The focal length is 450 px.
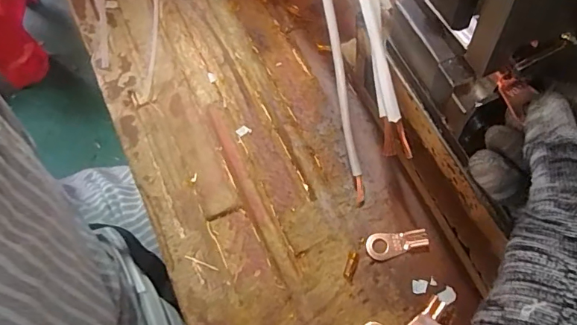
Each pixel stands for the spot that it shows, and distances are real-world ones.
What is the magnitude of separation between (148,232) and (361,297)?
0.229 metres

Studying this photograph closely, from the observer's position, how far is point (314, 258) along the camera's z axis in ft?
1.012

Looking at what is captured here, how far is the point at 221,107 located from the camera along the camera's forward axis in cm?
36.8

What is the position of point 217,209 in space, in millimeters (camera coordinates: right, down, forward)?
(-50, 33, 332)

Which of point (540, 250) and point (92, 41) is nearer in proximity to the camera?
point (540, 250)

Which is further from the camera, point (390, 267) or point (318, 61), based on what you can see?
point (318, 61)

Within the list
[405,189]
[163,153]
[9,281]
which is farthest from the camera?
[163,153]

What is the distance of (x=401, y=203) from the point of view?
0.316 meters

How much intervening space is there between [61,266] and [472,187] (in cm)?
22.3

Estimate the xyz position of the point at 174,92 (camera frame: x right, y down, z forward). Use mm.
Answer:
(-91, -57, 377)

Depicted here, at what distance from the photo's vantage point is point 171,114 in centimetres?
36.8

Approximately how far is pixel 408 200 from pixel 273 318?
0.120m

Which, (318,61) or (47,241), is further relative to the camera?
(318,61)

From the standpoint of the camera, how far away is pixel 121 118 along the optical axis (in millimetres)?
370

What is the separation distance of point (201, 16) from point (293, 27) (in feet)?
0.276

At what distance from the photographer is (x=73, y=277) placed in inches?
10.69

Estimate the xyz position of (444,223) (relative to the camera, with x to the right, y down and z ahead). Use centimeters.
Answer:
(10.6, 4.1, 29.5)

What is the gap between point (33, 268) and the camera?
232mm

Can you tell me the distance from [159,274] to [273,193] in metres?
0.157

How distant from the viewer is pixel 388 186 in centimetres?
32.3

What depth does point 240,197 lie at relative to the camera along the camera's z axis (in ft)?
1.096

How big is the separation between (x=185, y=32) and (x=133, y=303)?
0.228 metres

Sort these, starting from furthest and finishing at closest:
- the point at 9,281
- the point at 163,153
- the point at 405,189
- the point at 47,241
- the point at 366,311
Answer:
the point at 163,153 → the point at 405,189 → the point at 366,311 → the point at 47,241 → the point at 9,281
